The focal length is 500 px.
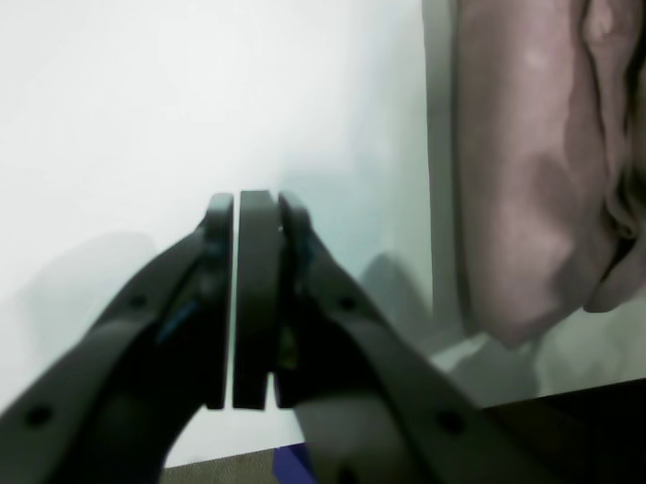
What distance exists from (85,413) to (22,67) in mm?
114

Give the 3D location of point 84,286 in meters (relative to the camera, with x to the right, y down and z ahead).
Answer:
(-0.073, 0.014, 0.145)

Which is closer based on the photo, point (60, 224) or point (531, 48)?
point (60, 224)

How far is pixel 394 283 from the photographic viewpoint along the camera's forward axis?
202mm

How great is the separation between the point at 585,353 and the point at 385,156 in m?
0.157

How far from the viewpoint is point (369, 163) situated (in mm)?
188

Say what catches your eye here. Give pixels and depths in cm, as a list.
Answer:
- shirt [533,145]: 19.8 cm

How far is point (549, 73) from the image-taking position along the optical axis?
0.198m

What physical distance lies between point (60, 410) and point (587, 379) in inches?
10.74

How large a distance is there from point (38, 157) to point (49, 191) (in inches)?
0.40

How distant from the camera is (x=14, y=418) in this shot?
5.7 cm

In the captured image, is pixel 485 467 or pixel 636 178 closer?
pixel 485 467

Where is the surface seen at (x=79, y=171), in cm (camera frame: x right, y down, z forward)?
(-7.2, -2.1, 14.0)

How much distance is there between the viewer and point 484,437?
6.3 centimetres

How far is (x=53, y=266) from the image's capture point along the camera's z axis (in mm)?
140

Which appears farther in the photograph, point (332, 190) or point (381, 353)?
point (332, 190)

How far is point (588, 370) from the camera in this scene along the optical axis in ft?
0.882

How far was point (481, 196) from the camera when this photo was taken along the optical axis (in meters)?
0.200
